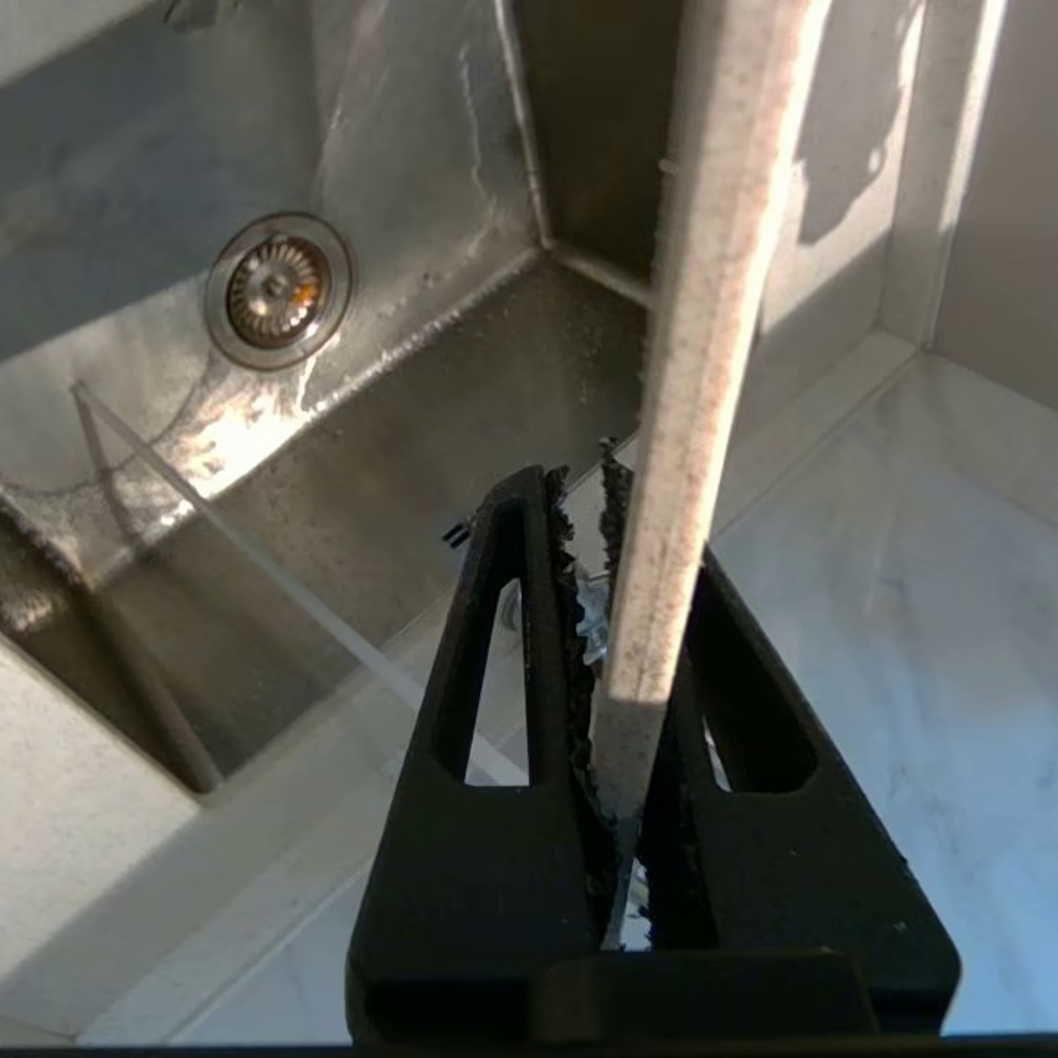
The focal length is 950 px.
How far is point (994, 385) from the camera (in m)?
0.785
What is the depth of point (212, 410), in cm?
67.2
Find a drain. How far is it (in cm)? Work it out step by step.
Pixel: (278, 288)
Endpoints: (252, 366), (303, 214)
Size in pixels = sqrt((303 - 252)**2 + (366 - 214)**2) = 160 px
True size ~ 11.1 cm
Depth = focal length * true size / size in pixels = 950 * 11.1 / 160 = 65.9 cm
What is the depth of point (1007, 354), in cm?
76.4
